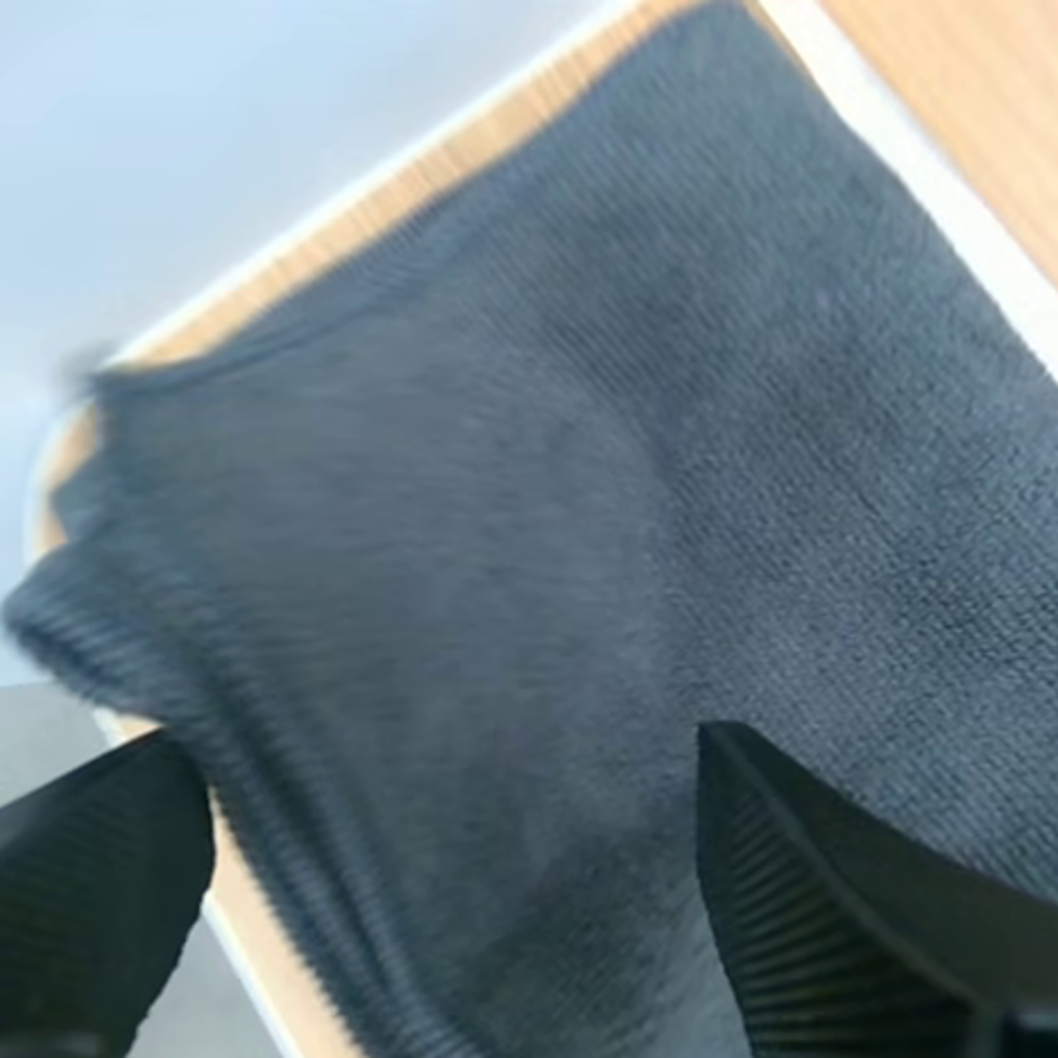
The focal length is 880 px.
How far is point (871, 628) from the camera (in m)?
0.20
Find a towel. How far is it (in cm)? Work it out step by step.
Pixel: (576, 547)
Opposite edges: (298, 944), (1035, 356)
Span in pixels = sqrt((1035 - 298)**2 + (944 - 356)**2) = 943 px
Physical span ~ 22.7 cm
Distance = focal length * physical span / span in pixels = 880 * 22.7 / 943 = 21.2 cm
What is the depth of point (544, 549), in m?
0.22
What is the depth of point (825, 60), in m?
0.21
